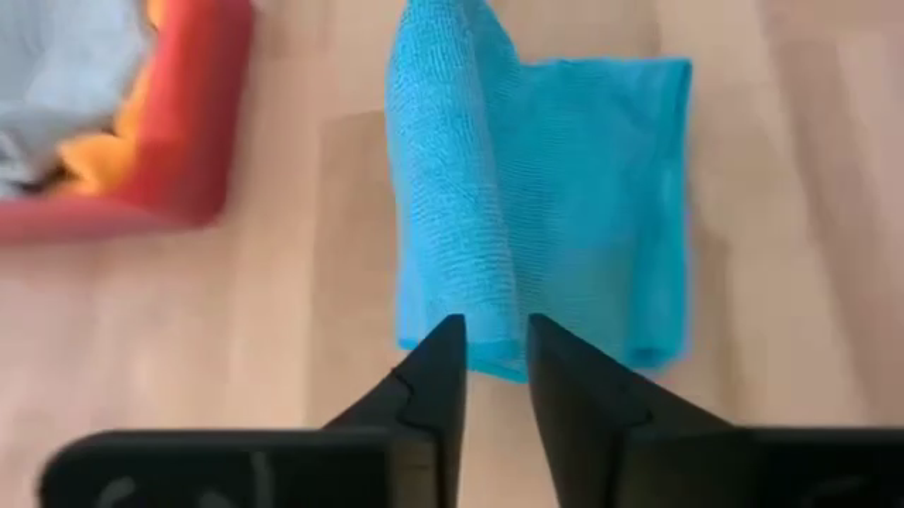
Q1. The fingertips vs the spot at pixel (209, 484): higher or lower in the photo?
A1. higher

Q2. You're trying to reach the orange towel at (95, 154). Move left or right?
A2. left

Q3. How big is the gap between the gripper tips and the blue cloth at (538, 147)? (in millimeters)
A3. 112 millimeters

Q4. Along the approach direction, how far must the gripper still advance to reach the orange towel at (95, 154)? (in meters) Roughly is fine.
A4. 0.11 meters

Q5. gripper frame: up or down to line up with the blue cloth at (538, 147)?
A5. up

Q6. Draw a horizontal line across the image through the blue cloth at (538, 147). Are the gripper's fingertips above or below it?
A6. below

